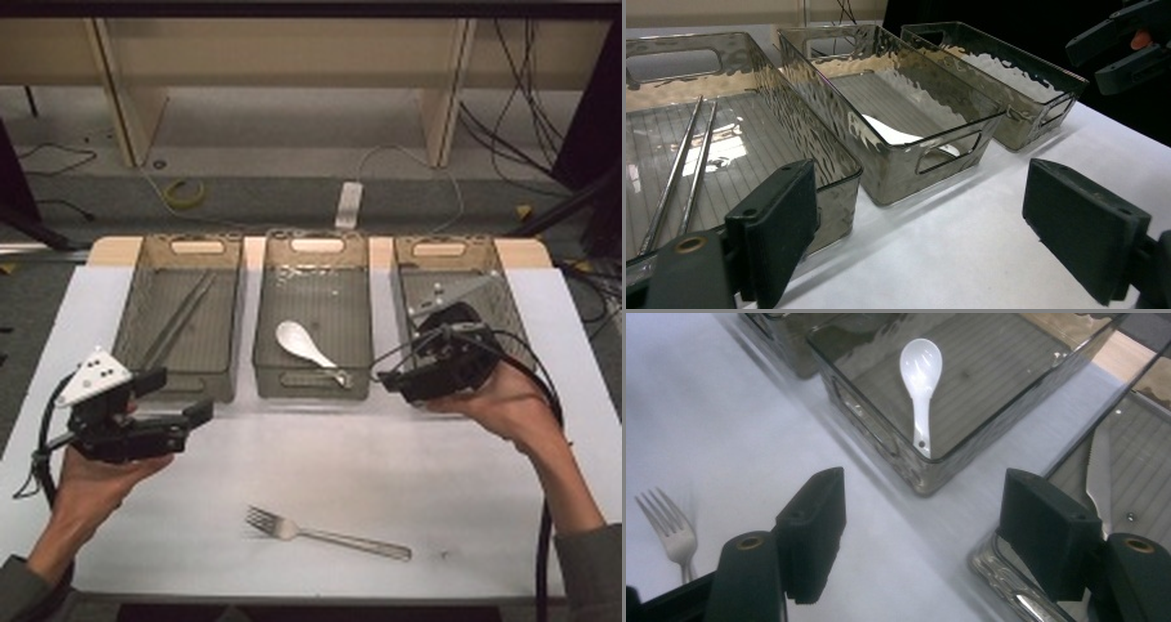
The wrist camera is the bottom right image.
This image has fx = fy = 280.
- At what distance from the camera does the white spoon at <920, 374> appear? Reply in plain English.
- The range from the camera to the white spoon at <920, 374> is 10.9 inches.
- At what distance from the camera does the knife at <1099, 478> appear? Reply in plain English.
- The range from the camera to the knife at <1099, 478> is 9.8 inches.
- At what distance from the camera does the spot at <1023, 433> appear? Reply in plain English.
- The range from the camera to the spot at <1023, 433> is 10.7 inches.
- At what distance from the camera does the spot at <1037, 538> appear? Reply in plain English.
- The range from the camera to the spot at <1037, 538> is 3.2 inches.
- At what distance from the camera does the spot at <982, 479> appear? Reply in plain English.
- The range from the camera to the spot at <982, 479> is 9.9 inches.
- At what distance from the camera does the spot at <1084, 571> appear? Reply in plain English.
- The range from the camera to the spot at <1084, 571> is 2.7 inches.
